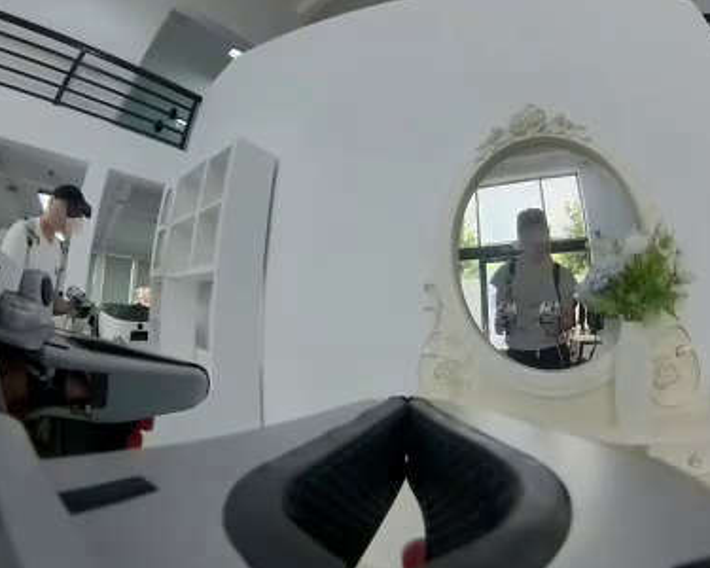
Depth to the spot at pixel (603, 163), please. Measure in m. 0.461 m
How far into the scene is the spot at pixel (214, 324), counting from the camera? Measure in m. 1.162 m
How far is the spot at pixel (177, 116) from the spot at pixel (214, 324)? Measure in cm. 337.4 cm
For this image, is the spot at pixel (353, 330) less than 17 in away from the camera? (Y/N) N
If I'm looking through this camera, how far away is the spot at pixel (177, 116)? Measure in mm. 3069 mm
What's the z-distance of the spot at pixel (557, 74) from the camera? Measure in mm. 517 mm
